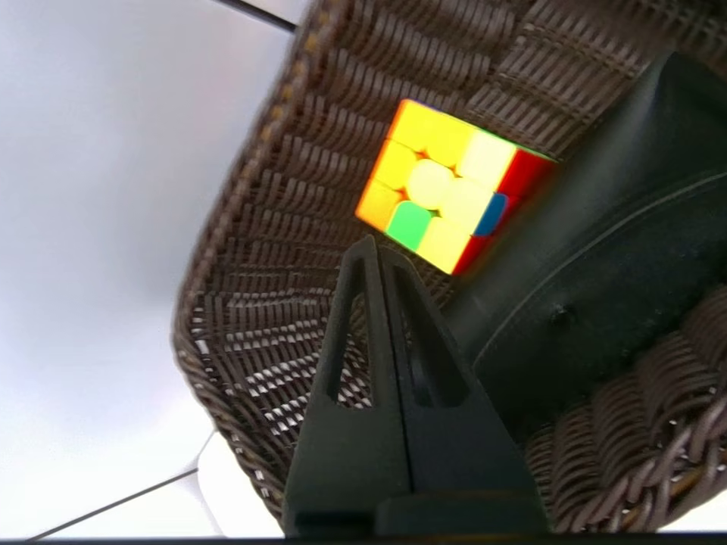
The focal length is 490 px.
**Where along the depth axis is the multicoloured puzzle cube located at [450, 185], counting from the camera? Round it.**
19 centimeters

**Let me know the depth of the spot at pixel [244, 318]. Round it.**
27 centimeters

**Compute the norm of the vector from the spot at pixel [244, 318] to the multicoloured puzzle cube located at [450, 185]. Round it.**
14 centimeters

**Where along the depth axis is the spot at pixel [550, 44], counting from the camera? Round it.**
23 centimeters

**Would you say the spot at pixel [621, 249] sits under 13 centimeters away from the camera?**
No

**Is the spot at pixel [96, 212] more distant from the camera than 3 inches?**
Yes

